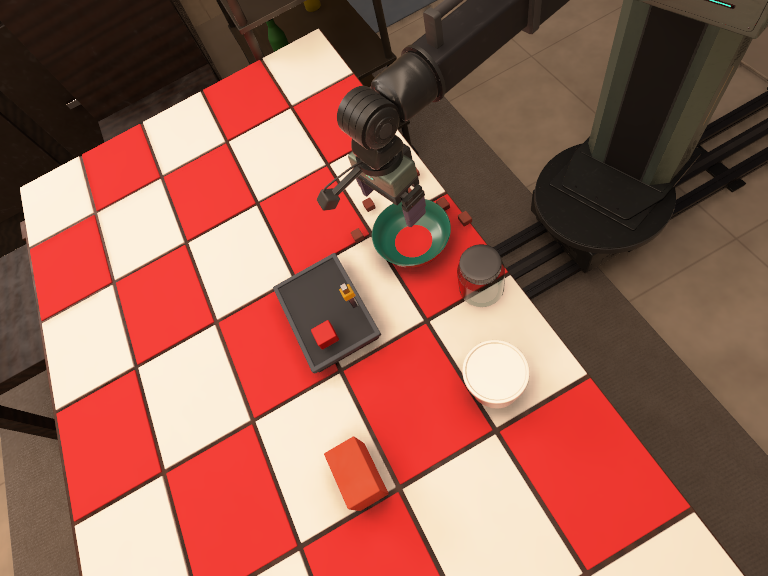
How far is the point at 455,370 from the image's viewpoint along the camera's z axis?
94.4 cm

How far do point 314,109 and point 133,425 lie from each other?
2.927 feet

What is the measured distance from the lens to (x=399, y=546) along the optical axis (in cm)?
83.0

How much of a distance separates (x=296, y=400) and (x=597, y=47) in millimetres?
2146

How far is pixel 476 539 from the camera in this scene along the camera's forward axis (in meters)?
0.81

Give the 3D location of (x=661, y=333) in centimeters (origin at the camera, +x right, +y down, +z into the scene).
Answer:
(92.0, 15.1, 163.4)

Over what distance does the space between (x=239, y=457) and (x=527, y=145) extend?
5.581 ft

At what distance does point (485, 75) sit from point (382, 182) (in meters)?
1.84

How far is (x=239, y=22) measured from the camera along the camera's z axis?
1.36 m

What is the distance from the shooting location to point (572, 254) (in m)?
1.71

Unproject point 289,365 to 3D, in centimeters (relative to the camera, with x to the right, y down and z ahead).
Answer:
(-19.5, 16.0, 101.7)

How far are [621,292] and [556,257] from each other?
0.25 m

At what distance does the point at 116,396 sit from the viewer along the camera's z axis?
3.495 feet

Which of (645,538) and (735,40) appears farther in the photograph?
(735,40)

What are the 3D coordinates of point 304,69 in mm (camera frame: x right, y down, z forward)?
(-228, -626, 1411)

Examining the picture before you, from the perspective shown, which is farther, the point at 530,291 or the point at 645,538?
the point at 530,291

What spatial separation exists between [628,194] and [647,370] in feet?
1.87

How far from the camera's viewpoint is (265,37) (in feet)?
6.14

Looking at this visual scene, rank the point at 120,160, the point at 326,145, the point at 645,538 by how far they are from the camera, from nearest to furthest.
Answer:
the point at 645,538, the point at 326,145, the point at 120,160

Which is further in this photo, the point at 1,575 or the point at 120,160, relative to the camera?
the point at 1,575

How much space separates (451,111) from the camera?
2220mm

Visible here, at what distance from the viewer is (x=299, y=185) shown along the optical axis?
1.22 meters

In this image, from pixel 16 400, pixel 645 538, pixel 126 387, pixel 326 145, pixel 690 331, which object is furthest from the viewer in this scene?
pixel 16 400
